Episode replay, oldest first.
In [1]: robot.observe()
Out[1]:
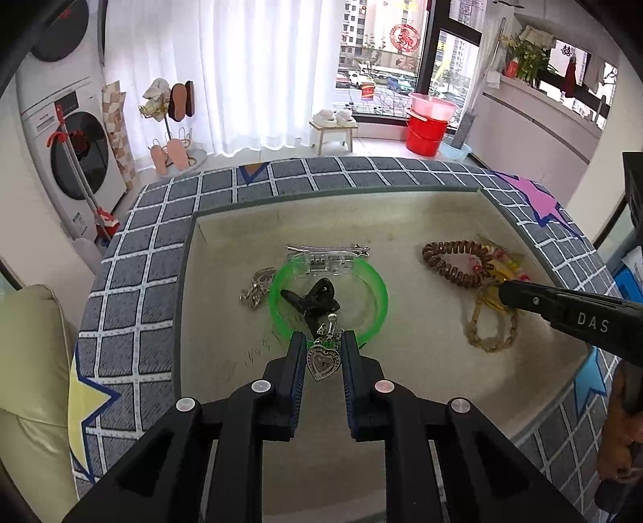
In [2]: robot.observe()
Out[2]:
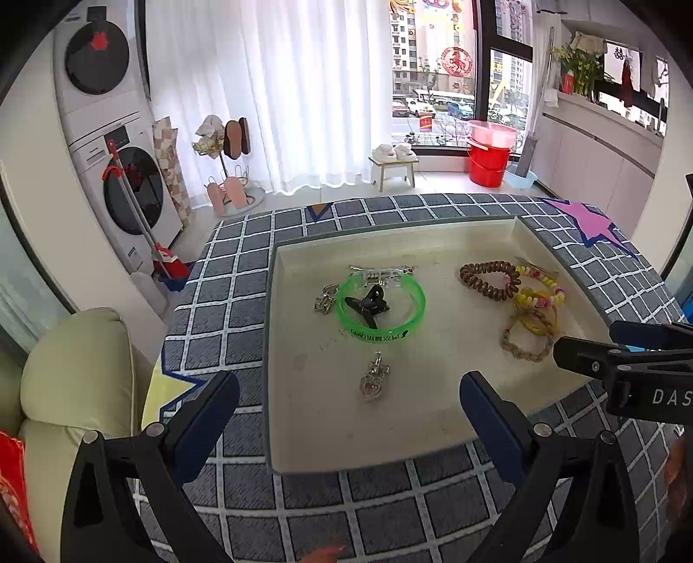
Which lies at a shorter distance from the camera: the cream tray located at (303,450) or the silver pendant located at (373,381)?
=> cream tray
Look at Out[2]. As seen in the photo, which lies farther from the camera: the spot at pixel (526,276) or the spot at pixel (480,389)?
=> spot at pixel (526,276)
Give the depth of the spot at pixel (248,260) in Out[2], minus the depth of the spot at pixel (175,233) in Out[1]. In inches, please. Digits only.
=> 3.7
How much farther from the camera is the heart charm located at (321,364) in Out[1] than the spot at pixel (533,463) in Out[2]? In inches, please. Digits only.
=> 3.2
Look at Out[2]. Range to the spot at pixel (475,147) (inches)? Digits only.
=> 58.3
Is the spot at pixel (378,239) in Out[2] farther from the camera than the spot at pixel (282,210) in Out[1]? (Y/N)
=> Y
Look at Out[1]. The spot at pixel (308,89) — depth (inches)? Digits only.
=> 49.8
